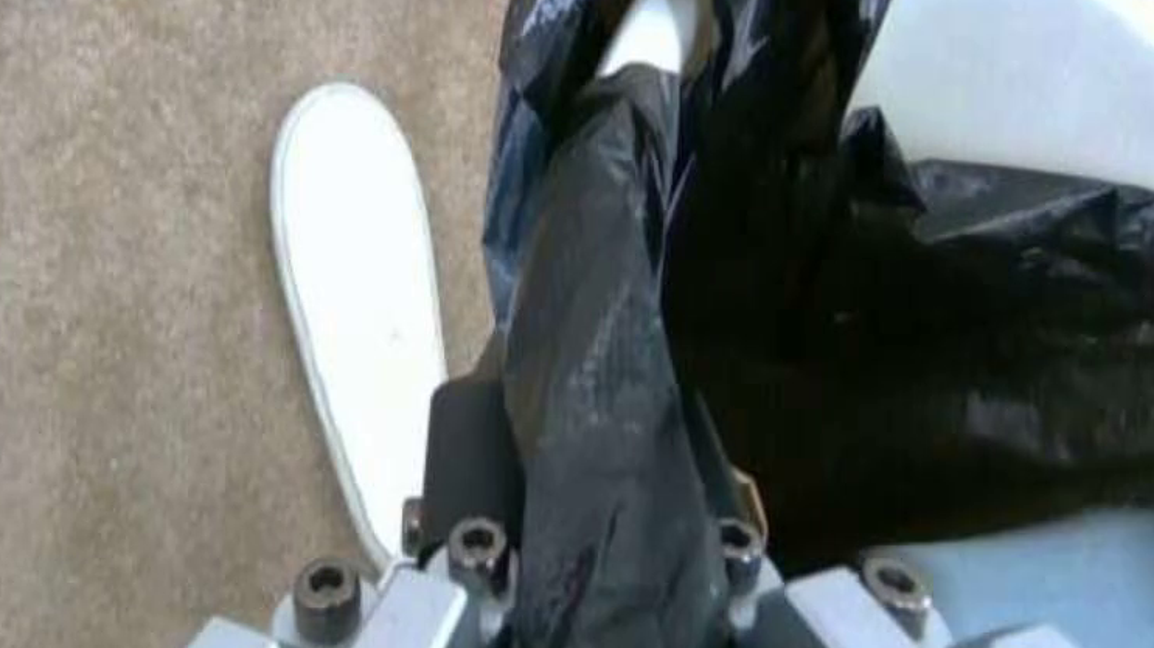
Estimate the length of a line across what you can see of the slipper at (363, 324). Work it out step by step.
Physical span ≈ 9.6 cm
Endpoints: (294, 335), (439, 313)
Span in pixels = √((439 − 294)² + (335 − 313)²) = 147 px
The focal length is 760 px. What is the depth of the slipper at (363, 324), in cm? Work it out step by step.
Distance from the camera = focal length × physical span / span in pixels = 760 × 9.6 / 147 = 49.6 cm
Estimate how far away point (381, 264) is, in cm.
49.8
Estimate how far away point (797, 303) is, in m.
0.20
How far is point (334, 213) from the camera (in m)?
0.50
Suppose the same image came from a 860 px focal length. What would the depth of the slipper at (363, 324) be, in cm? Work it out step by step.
Distance from the camera = focal length × physical span / span in pixels = 860 × 9.6 / 147 = 56.2 cm
